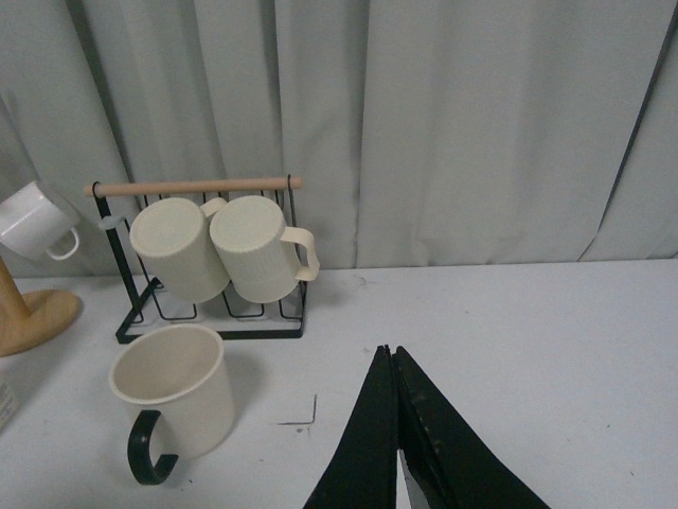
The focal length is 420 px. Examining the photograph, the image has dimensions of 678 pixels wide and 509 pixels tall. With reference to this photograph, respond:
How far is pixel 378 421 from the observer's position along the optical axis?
73 millimetres

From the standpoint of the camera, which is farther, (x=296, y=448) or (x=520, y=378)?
(x=520, y=378)

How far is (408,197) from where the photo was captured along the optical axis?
54.3 cm

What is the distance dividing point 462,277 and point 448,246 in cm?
4.8

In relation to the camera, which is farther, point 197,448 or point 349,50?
point 349,50

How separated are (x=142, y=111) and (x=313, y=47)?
22.2 cm

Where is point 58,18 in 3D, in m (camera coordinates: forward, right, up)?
(0.430, -0.289, 0.248)

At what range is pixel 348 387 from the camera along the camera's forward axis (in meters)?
0.434

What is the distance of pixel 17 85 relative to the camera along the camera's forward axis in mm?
458

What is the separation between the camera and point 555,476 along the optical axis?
34.7cm

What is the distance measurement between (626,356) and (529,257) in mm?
191

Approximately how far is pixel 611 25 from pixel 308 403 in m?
0.498

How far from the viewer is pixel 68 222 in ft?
1.617

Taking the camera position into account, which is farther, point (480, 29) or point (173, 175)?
point (173, 175)

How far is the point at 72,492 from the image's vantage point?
34.7 centimetres

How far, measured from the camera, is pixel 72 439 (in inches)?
15.38

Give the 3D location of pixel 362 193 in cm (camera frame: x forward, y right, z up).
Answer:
(53.7, 3.0, 8.4)

